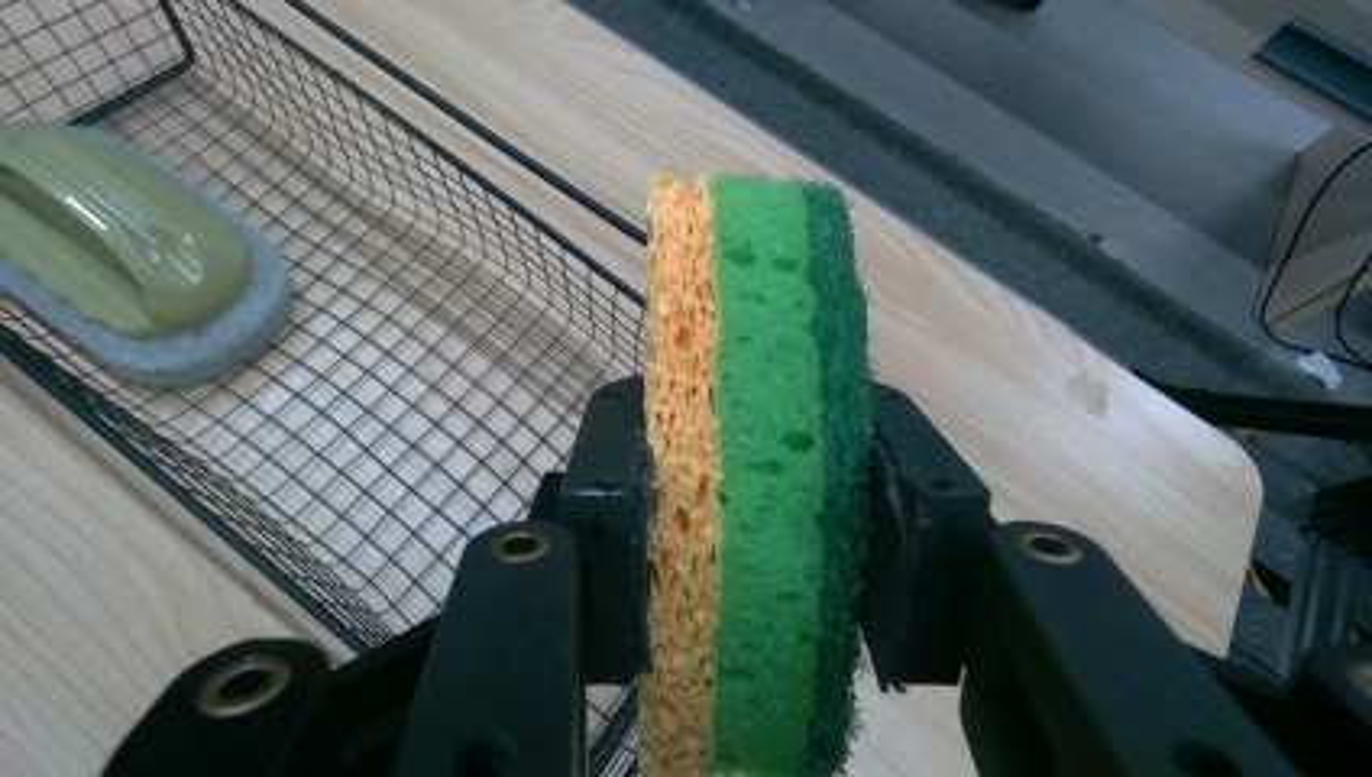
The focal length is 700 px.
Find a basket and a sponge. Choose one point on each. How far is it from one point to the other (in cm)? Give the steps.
Basket: pixel (373, 445), depth ≈ 29.2 cm
Sponge: pixel (758, 373), depth ≈ 8.2 cm
Difference in the image plane ≈ 14.0 cm
Depth difference = 29.2 - 8.2 = 21.0 cm
Distance = √(difference in the image plane² + depth difference²) = √(14.0² + 21.0²) = 25.2 cm
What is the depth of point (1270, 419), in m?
0.958
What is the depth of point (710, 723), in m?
0.081
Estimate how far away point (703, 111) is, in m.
0.400
